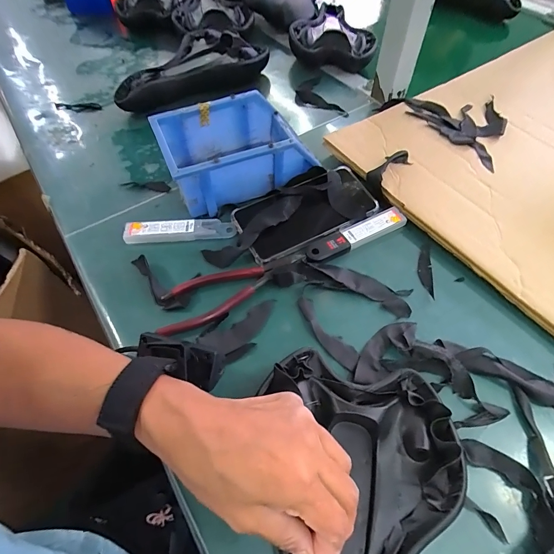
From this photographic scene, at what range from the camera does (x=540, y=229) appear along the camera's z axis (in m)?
0.405

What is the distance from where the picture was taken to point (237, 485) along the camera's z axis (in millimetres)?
191

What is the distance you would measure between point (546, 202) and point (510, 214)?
5.7 cm

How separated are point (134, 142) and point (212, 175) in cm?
21.3

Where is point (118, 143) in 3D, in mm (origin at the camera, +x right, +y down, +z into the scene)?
(-236, -199, 522)

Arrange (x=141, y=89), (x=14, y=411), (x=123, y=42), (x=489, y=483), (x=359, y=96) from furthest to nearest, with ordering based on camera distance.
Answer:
(x=123, y=42), (x=359, y=96), (x=141, y=89), (x=489, y=483), (x=14, y=411)

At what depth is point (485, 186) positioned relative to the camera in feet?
1.440

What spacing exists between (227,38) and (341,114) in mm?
235

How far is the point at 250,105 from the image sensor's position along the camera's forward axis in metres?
0.456

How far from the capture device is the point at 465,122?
509 millimetres

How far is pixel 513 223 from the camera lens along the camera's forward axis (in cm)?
40.7

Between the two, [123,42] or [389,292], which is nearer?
[389,292]

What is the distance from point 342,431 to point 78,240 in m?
0.368

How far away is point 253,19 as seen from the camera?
67.9 centimetres

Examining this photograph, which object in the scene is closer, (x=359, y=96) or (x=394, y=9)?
(x=394, y=9)

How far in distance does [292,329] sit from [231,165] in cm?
19.1

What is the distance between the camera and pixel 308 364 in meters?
0.294

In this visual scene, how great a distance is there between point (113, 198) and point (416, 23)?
0.467 m

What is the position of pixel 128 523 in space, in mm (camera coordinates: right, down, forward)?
(-174, 289, 411)

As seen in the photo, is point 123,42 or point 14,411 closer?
point 14,411

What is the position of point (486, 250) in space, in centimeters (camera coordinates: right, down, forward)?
(23.2, -3.0, 38.8)

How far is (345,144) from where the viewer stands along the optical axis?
0.482 meters

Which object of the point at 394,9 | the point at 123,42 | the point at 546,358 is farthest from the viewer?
the point at 123,42
